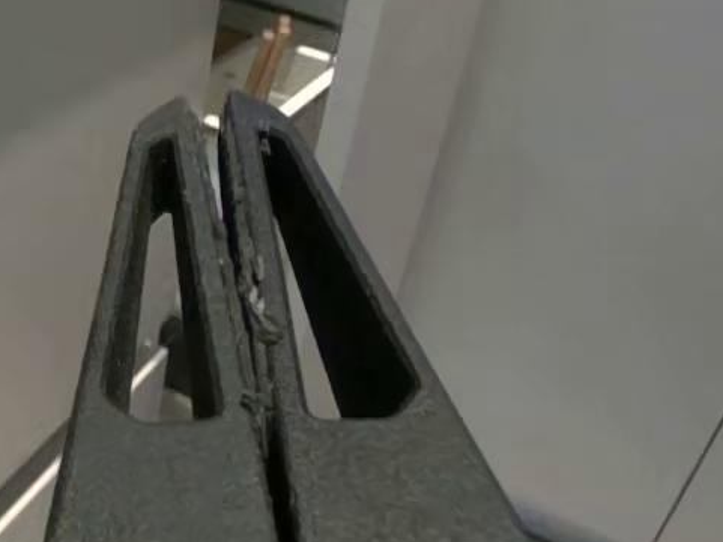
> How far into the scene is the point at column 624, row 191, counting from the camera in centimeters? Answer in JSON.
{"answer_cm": 89}
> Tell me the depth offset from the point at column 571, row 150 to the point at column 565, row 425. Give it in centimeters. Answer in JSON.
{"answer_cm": 13}
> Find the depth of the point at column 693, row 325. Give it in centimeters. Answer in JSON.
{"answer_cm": 93}
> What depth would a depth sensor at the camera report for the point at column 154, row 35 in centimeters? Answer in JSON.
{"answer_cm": 47}
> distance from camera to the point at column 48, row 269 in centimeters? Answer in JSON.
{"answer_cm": 44}
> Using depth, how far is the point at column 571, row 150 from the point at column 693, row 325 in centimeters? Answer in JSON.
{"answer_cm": 19}
